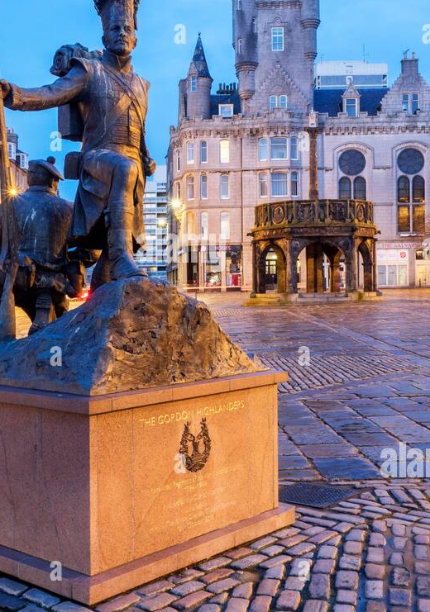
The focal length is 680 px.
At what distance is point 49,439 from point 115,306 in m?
0.79

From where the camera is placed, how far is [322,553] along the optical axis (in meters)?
3.99

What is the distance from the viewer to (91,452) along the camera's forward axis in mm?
3307

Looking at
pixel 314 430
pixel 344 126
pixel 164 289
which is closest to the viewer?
pixel 164 289

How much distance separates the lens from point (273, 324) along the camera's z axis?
20162 millimetres

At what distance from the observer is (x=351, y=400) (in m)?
8.94

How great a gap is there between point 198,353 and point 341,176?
55.7 m

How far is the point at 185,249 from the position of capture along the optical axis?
189 ft

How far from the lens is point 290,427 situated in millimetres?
7482

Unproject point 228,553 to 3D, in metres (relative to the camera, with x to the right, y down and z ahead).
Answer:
(0.08, 1.44, 4.00)

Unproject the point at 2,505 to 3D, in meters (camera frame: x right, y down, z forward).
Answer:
(-1.19, 1.11, 3.78)

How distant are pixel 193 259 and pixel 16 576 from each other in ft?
179

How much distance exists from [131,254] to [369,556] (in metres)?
2.34

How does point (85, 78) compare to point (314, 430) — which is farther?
point (314, 430)

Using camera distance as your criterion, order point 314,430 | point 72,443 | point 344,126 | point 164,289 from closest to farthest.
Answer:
point 72,443 < point 164,289 < point 314,430 < point 344,126

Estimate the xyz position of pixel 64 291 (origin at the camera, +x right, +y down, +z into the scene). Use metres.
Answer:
(-1.03, -0.10, 4.62)

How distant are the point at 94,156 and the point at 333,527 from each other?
284 cm

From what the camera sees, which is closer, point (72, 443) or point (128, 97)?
point (72, 443)

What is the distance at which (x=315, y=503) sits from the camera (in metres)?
4.96

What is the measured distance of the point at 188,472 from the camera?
3905 mm

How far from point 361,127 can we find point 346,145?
6.33 ft

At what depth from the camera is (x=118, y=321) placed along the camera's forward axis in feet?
12.2

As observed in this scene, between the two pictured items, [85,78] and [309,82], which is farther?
[309,82]
